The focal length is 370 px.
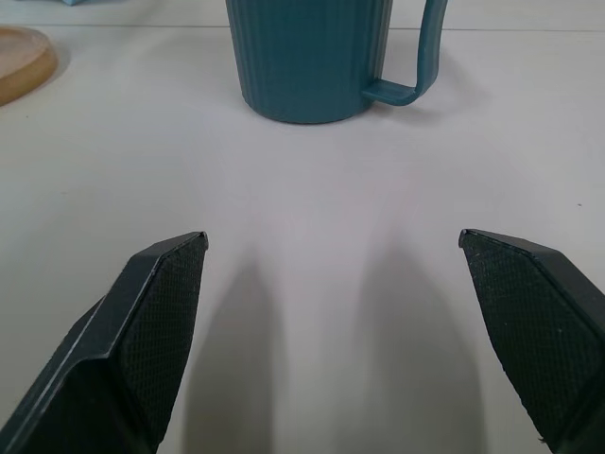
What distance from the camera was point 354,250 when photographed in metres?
0.13

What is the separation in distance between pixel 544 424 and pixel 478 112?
0.16m

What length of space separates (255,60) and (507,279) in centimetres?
14.1

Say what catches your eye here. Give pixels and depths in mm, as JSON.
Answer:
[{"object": "mug", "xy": [312, 57], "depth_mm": 159}]

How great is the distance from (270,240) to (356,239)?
30 millimetres

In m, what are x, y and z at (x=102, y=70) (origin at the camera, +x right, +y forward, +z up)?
(-0.124, 0.234, 0.099)

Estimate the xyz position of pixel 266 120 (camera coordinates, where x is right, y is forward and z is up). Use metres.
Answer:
(-0.016, 0.190, 0.054)

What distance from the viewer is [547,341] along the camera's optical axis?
0.217 ft

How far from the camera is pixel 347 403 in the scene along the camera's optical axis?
0.314 feet

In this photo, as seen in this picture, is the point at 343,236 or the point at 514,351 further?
the point at 343,236

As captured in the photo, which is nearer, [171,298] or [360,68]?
[171,298]

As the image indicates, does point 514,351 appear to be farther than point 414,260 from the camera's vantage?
No

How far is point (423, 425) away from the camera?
3.59 inches

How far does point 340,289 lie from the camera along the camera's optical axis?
0.12 metres

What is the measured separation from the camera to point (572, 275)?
0.224 ft

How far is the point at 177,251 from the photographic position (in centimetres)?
8.0

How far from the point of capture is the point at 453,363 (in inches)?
3.93

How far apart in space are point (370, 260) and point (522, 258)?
0.181 feet
